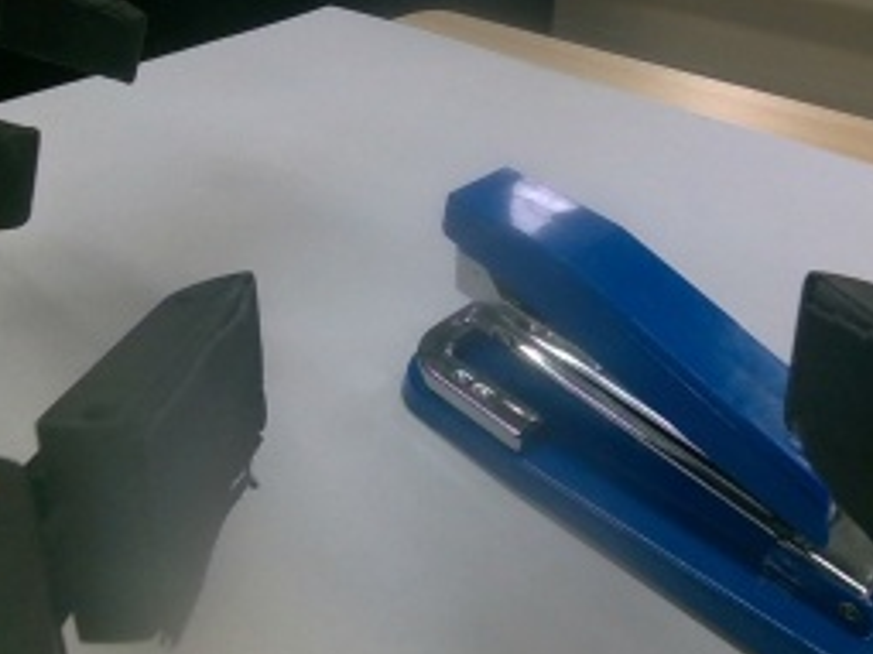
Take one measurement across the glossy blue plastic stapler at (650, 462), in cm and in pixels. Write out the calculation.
True span ≈ 5.9 cm
Endpoints: (590, 541), (747, 338)
Apparent span = √((747 − 590)² + (541 − 338)²) = 257 px
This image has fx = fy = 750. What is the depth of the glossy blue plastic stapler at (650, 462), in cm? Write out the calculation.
Depth = focal length × true span / apparent span = 750 × 5.9 / 257 = 17.2 cm
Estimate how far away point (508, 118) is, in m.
0.369
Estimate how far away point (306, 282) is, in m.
0.262
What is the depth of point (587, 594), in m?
0.162
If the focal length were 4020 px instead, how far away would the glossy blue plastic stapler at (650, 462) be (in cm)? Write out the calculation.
Depth = focal length × true span / apparent span = 4020 × 5.9 / 257 = 92.3 cm
